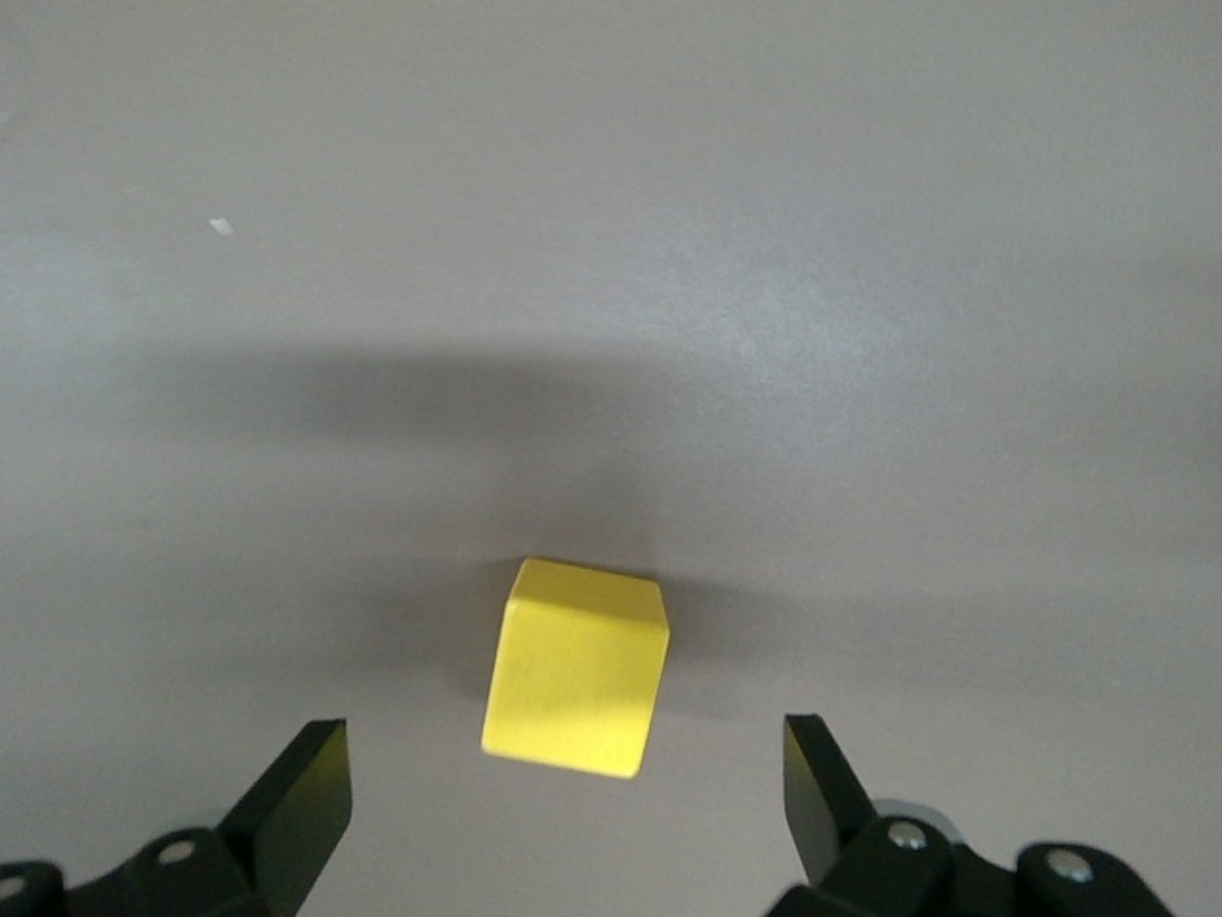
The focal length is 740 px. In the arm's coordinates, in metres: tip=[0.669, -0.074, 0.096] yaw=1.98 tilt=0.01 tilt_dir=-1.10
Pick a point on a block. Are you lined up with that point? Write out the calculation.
Block: at (575, 667)
Where the gripper would land: (579, 639)
Error right in the picture ≈ -0.002 m
Error up in the picture ≈ -0.009 m
Picture right, in the arm's axes = (cos(yaw), sin(yaw)) = (cos(1.98), sin(1.98)) = (-0.398, 0.917)
Picture up, in the arm's axes = (-sin(yaw), cos(yaw)) = (-0.917, -0.398)
Move = error right × picture right + error up × picture up = -0.002 × (-0.398, 0.917) + (-0.009) × (-0.917, -0.398) = (0.009, 0.002) m
New position = tip + move = (0.669, -0.074) + (0.009, 0.002) = (0.678, -0.072) m
Length of the move = √(0.009² + 0.002²) = 0.009 m
Lined up (within 0.02 m)? 0.009 < 0.02, so yes
